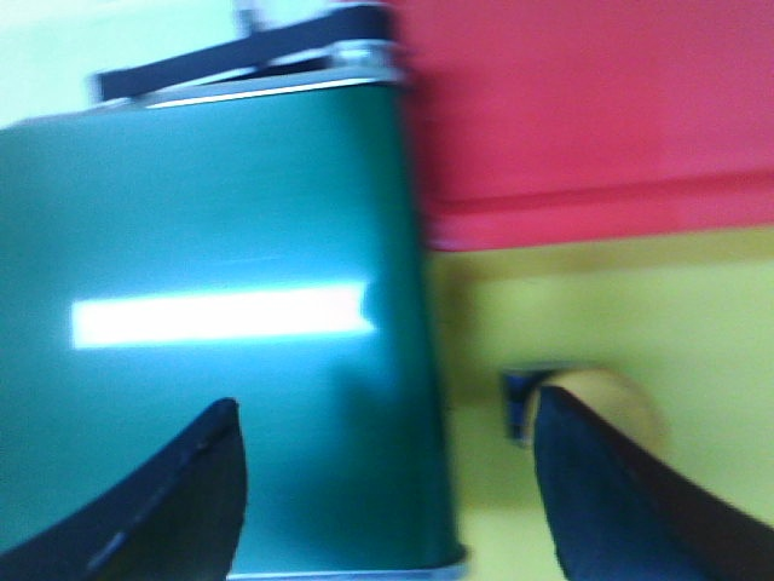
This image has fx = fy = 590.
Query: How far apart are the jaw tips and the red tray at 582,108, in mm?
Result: 189 mm
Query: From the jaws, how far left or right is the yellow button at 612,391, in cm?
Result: 6.4 cm right
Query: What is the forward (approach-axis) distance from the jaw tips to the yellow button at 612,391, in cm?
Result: 4.9 cm
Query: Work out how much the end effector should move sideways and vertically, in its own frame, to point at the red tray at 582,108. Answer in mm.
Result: 83 mm right, 49 mm up
